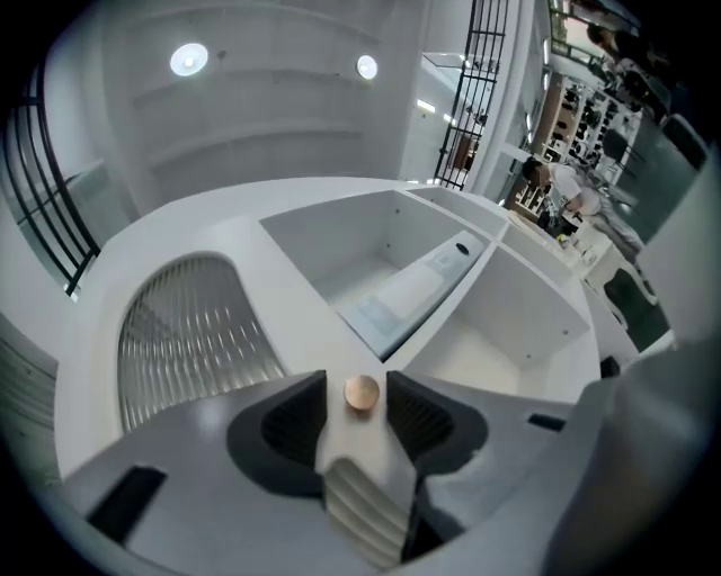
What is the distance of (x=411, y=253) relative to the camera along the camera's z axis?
0.522m

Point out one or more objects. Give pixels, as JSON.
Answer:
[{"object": "ribbed arched glass panel", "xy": [190, 338]}]

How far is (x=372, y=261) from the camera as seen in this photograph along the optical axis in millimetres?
589

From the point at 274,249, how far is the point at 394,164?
229.35 inches

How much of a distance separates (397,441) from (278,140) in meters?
4.764

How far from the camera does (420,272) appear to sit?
0.681 ft

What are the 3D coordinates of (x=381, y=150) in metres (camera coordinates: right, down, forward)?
(0.616, -4.022, 4.095)

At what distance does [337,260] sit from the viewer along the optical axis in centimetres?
47.6

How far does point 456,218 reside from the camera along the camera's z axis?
37.5cm

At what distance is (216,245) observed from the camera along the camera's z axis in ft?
0.641

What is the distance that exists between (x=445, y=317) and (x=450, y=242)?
162 millimetres

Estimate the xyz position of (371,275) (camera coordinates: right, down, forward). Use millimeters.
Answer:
(36, -45, 545)

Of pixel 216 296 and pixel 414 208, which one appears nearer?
pixel 216 296

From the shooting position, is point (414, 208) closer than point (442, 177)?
Yes

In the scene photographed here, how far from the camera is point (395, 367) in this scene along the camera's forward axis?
132mm

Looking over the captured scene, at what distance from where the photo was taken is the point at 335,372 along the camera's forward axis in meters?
0.118

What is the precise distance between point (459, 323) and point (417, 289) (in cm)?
35.9
